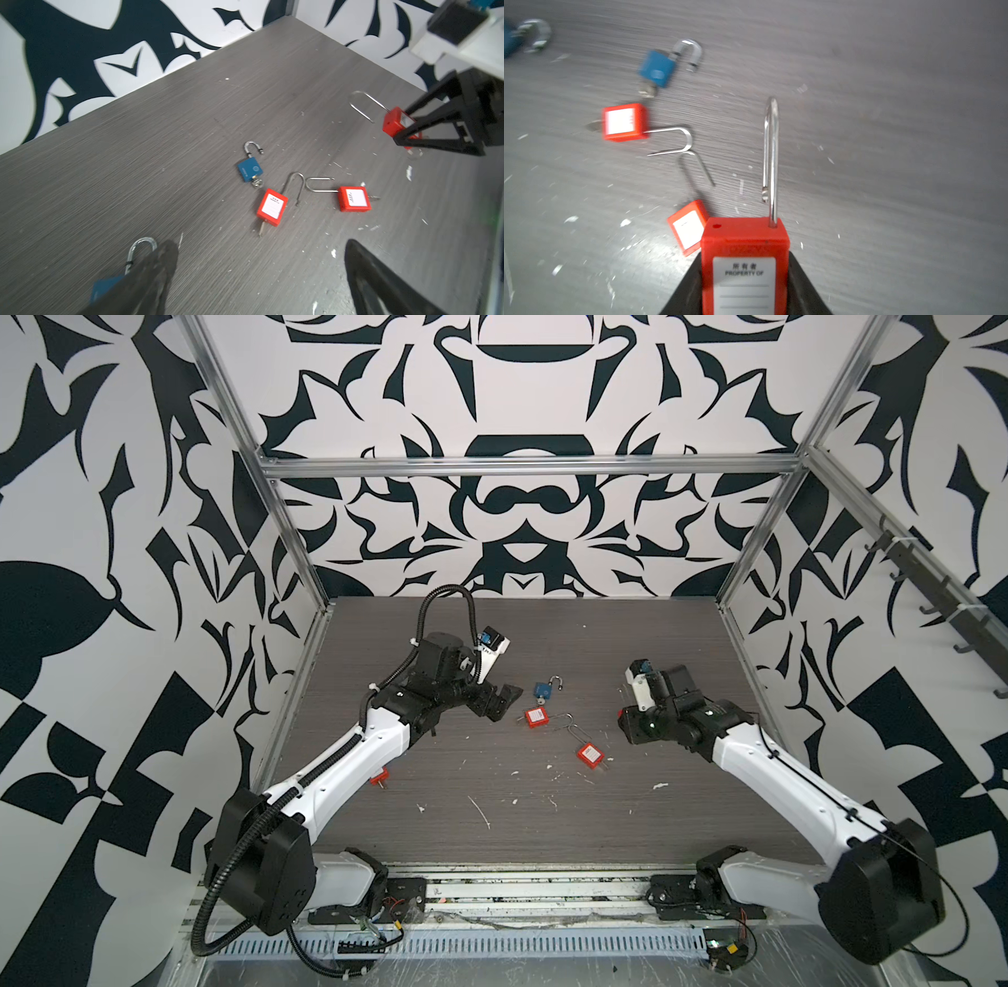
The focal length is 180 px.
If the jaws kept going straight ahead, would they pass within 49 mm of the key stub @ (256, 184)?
No.
